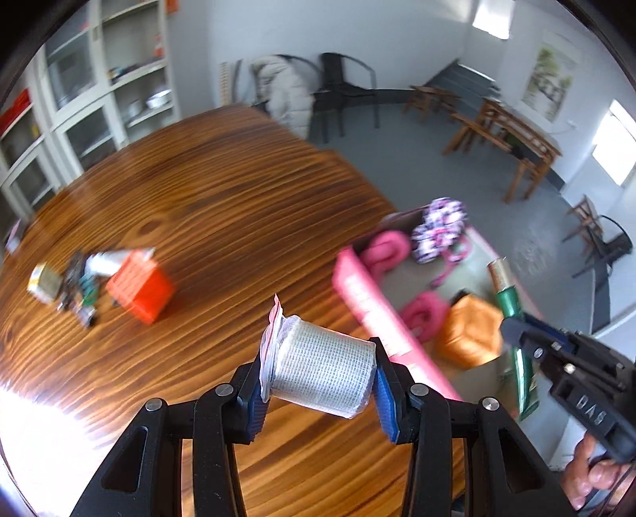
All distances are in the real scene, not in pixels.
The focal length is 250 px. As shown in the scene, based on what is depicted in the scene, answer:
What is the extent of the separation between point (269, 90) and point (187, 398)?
1.891 meters

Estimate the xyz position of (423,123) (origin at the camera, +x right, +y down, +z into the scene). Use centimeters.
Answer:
(119.6, -185.4, 229.7)

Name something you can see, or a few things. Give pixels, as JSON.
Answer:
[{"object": "white mesh-wrapped roll", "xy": [322, 374]}]

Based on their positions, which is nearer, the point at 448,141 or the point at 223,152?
the point at 223,152

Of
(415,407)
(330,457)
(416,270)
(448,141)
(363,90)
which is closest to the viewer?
(415,407)

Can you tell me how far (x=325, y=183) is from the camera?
37.3cm

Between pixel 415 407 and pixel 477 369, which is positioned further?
pixel 477 369

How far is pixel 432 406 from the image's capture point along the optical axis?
0.225 ft

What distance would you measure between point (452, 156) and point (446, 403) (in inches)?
100.45

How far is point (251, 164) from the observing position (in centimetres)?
39.0

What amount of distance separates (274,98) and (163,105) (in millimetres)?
758

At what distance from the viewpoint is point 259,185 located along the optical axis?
0.359 m

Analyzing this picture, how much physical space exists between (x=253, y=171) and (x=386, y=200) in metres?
0.228

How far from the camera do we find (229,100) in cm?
140.8

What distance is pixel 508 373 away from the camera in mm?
227

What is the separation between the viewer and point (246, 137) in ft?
1.466

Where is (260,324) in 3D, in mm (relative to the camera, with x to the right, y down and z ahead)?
(-64, 47, 247)

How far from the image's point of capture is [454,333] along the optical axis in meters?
0.212
